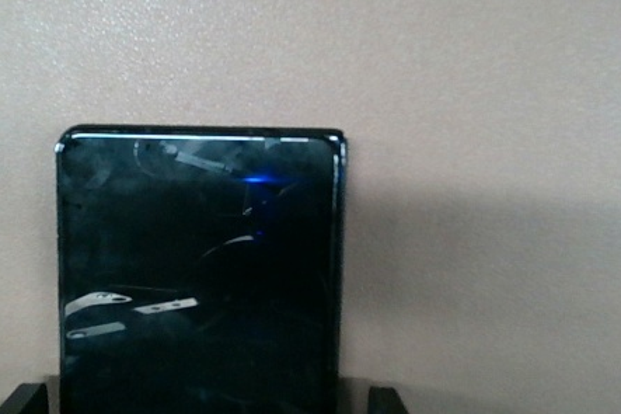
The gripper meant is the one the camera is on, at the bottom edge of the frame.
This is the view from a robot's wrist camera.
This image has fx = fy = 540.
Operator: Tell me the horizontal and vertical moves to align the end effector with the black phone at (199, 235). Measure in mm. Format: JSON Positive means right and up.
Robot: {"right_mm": -2, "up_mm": 55}
